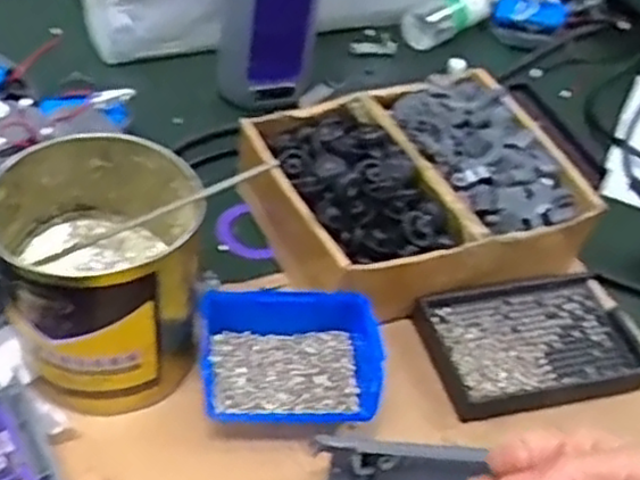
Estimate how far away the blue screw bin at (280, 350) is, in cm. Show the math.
Edge pixels: (199, 358), (386, 358)
Actual span ≈ 11.9 cm
Span in pixels = 386 - 199 = 187 px
Focal length ≈ 780 px
Depth = focal length * actual span / span in pixels = 780 * 11.9 / 187 = 49.6 cm
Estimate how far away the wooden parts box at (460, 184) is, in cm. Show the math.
Edge pixels: (263, 235), (573, 163)
Actual span ≈ 23.4 cm
Span in pixels = sqrt((573 - 263)^2 + (235 - 163)^2) = 318 px
Depth = focal length * actual span / span in pixels = 780 * 23.4 / 318 = 57.4 cm
